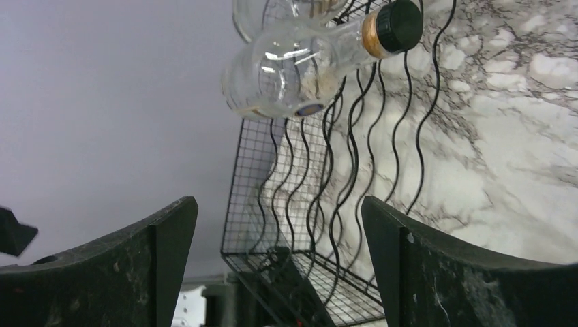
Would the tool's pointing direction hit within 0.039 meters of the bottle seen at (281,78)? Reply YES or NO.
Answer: YES
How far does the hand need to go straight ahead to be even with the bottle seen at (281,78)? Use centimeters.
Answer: Approx. 14.2 centimeters.
